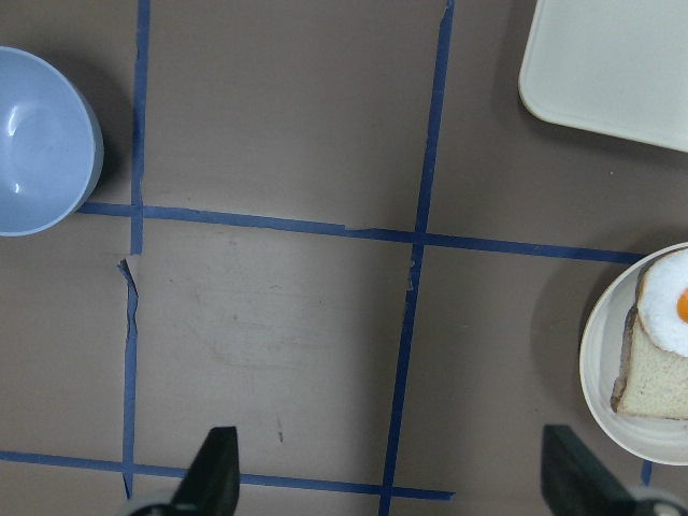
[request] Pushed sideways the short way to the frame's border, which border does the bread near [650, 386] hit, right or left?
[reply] Right.
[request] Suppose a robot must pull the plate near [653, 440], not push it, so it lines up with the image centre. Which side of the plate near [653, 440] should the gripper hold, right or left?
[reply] Left.
